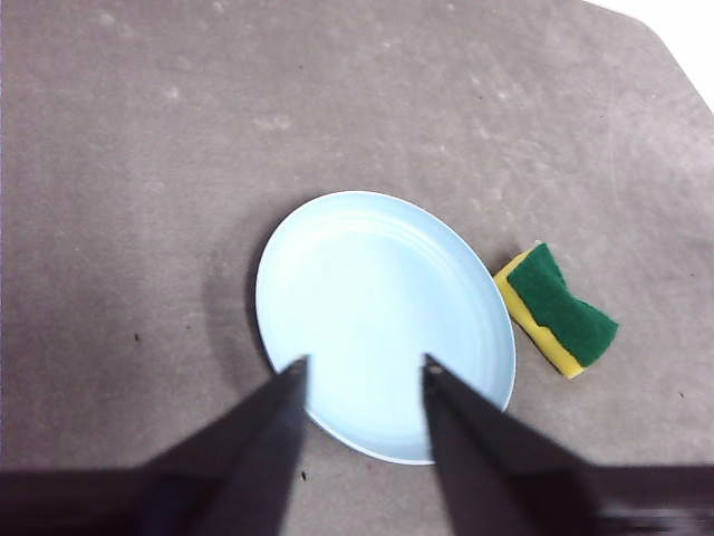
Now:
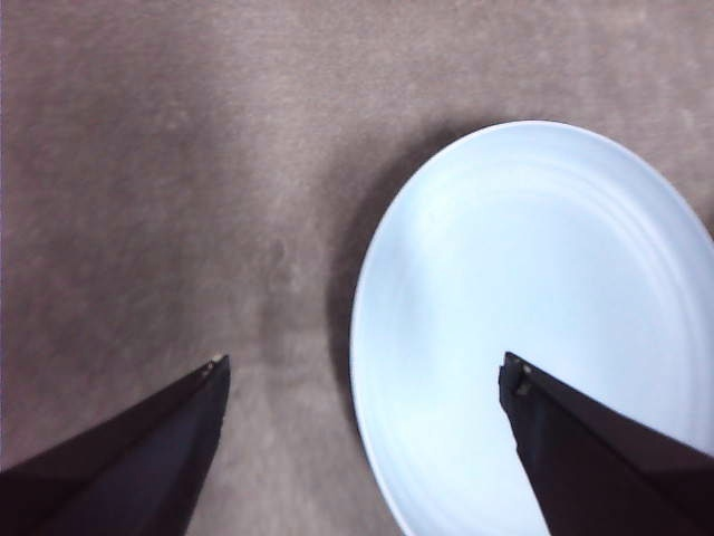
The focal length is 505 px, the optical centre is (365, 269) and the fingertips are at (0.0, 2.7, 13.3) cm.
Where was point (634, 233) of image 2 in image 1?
[437, 259]
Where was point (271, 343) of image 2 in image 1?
[209, 302]
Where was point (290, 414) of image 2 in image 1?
[221, 341]
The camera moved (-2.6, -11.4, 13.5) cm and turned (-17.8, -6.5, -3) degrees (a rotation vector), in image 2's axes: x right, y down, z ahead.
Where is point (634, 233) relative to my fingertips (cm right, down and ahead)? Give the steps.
Match in image 1: (437, 259)
Lens distortion: small
With the camera's turn undone = (437, 259) rotated by (17.8, 6.5, 3) degrees = (508, 99)
Parallax in y = 99 - 233 = -134 px
Pixels from centre = 99 - 269 = -170 px
Depth = (focal length * move down - pixels from centre * move ahead) / parallax = (505 * (-11.4) - (-170) * 13.5) / (-134) = (-5757 - (-2295)) / (-134) = -3462 / (-134) = 25.8 cm
Right of the camera = (x - centre x) * depth / focal length = (634 - 365) * 25.8 / 505 = 13.7 cm
Down from the camera = (y - centre y) * depth / focal length = (233 - 269) * 25.8 / 505 = -1.8 cm
From the fingertips = (right, down, depth) - fingertips = (13.7, -1.8, 25.8) - (0.0, 2.7, 13.3) = (13.7, -4.5, 12.5) cm
If I closed now, would that point be between the fingertips? no
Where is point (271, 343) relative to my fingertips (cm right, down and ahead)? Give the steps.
Match in image 1: (209, 302)
Lens distortion: small
With the camera's turn undone = (209, 302) rotated by (17.8, 6.5, 3) degrees = (269, 137)
Parallax in y = 137 - 343 = -206 px
Pixels from centre = 137 - 269 = -132 px
Depth = (focal length * move down - pixels from centre * move ahead) / parallax = (505 * (-11.4) - (-132) * 13.5) / (-206) = (-5757 - (-1782)) / (-206) = -3975 / (-206) = 19.3 cm
Right of the camera = (x - centre x) * depth / focal length = (271 - 365) * 19.3 / 505 = -3.6 cm
Down from the camera = (y - centre y) * depth / focal length = (343 - 269) * 19.3 / 505 = 2.8 cm
From the fingertips = (right, down, depth) - fingertips = (-3.6, 2.8, 19.3) - (0.0, 2.7, 13.3) = (-3.6, 0.1, 6.0) cm
If I closed now, would that point be between the fingertips? no
